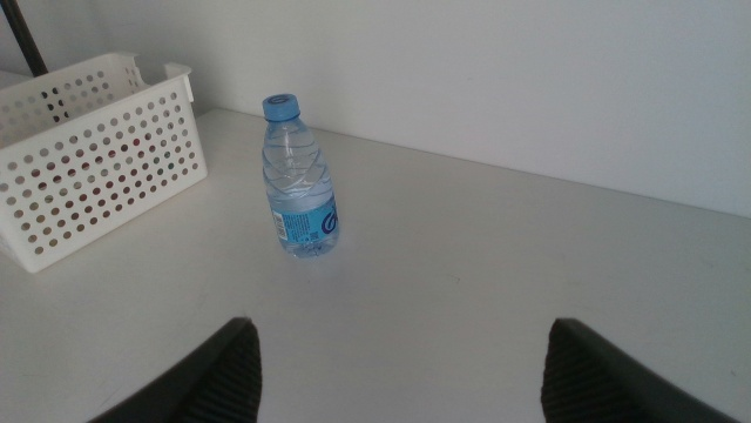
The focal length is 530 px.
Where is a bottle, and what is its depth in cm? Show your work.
Location: (296, 168)
Edges: (280, 94), (312, 255)
Apparent span = sqrt((312 - 280)^2 + (255 - 94)^2) = 164 px
Physical span ≈ 16.3 cm
Distance = focal length * physical span / apparent span = 530 * 16.3 / 164 = 52.7 cm
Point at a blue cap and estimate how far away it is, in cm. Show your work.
Location: (279, 105)
Edges: (263, 107), (298, 107)
Apparent span = 298 - 263 = 35 px
Physical span ≈ 3.1 cm
Distance = focal length * physical span / apparent span = 530 * 3.1 / 35 = 46.9 cm
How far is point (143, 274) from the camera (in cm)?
55.3
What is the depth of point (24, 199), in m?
0.525
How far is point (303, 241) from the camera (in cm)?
53.0
